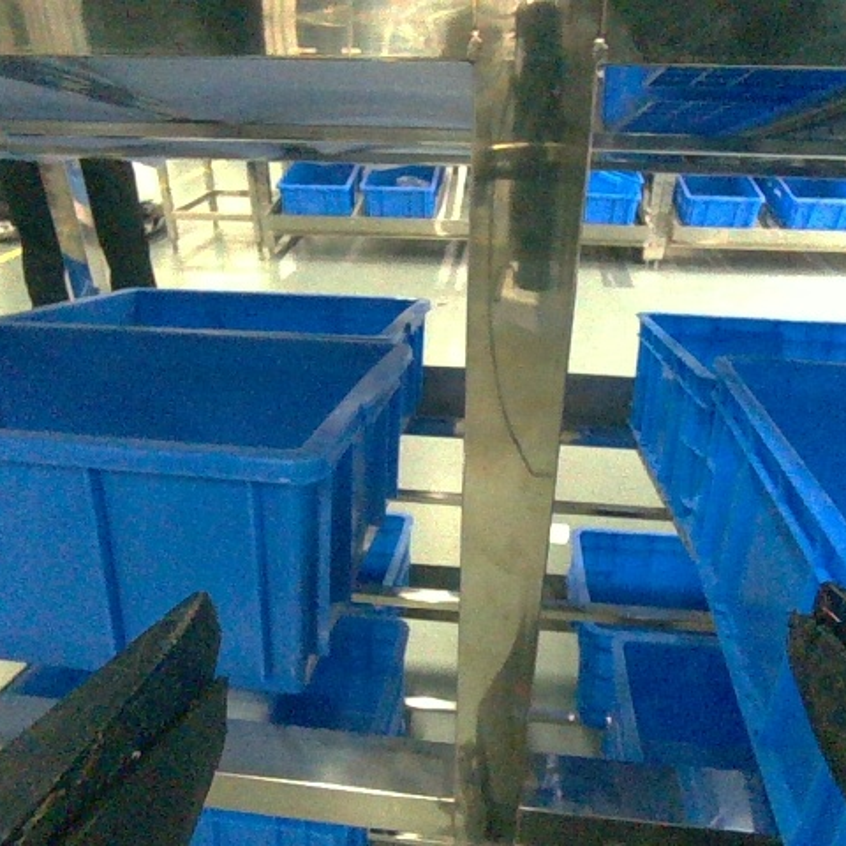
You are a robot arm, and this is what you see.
Query: Left of the end effector or right of it, where's the shelf post @ <517, 443>?
Result: Right.
Query: Would a 300 millimeters advance of the TCP along its approach vector fall short of the shelf post @ <517, 443>?
Result: No.
